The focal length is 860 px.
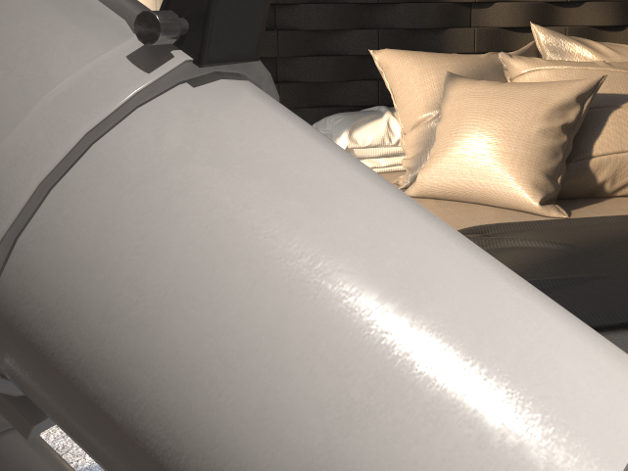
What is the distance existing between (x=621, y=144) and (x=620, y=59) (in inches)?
21.6

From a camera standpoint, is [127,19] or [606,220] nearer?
[127,19]

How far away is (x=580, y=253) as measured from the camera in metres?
1.99

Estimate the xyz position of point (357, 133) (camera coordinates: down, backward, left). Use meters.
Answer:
(-0.36, -2.99, -0.15)

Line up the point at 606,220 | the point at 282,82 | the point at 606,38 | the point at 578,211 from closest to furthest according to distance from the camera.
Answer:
the point at 606,220 → the point at 578,211 → the point at 282,82 → the point at 606,38

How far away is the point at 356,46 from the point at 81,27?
323cm

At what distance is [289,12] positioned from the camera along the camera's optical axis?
328cm

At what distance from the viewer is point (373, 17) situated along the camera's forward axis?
336 centimetres

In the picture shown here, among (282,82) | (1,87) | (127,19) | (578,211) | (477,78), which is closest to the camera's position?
(1,87)

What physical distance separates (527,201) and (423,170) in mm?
343

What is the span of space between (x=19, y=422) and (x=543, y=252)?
6.13 feet

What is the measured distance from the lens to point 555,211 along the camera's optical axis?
236 cm

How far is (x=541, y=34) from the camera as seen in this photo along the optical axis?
3.01 metres

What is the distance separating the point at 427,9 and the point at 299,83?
585mm

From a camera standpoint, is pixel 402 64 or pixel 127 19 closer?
pixel 127 19

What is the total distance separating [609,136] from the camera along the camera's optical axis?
2528 millimetres

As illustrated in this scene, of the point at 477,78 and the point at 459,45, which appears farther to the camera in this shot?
the point at 459,45

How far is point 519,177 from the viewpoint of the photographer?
2.38 metres

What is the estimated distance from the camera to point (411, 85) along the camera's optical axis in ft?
9.37

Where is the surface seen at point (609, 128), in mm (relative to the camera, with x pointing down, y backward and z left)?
(-319, -2535, -882)

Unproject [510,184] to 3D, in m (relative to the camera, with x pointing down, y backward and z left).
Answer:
(-0.14, -2.39, -0.55)

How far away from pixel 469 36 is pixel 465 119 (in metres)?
1.02

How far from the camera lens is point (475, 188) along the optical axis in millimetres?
2467
